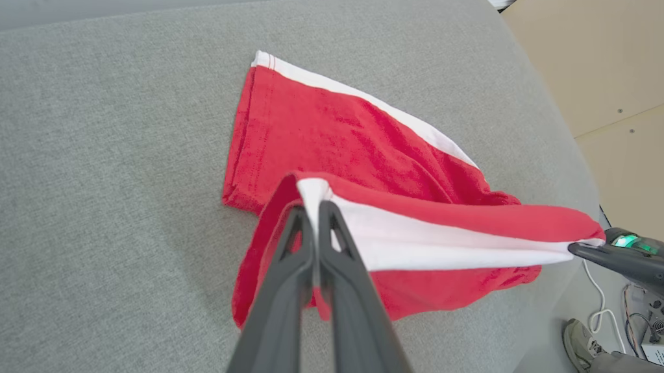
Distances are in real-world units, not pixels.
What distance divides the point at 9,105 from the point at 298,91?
8.19 inches

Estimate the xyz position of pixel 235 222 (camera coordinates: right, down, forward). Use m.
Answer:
(-0.068, 0.025, 0.221)

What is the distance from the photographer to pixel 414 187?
299mm

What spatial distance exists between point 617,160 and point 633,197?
0.154 metres

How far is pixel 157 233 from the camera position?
0.643 ft

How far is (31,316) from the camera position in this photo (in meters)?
0.154

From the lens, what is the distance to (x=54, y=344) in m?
0.155

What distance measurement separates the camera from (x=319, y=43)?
13.12 inches

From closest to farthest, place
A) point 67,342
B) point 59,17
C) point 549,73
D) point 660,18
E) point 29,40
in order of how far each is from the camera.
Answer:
point 67,342
point 29,40
point 59,17
point 660,18
point 549,73

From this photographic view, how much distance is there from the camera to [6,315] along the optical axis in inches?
5.85

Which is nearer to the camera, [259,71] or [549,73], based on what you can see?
[259,71]

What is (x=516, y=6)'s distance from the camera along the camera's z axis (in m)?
1.267

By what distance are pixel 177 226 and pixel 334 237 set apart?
0.151m

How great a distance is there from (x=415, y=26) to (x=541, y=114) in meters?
0.270

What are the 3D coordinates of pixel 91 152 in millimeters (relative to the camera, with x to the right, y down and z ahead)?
(-157, -22, 195)

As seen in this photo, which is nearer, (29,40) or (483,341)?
(29,40)

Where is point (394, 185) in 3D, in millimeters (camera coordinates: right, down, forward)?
(56, -1, 294)

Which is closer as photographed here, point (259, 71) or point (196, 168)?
point (196, 168)

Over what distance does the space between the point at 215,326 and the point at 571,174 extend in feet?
1.845

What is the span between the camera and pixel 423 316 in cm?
28.1

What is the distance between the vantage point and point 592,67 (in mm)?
1168

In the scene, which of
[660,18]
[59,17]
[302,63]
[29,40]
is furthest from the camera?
[660,18]

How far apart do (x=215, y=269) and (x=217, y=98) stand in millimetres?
136
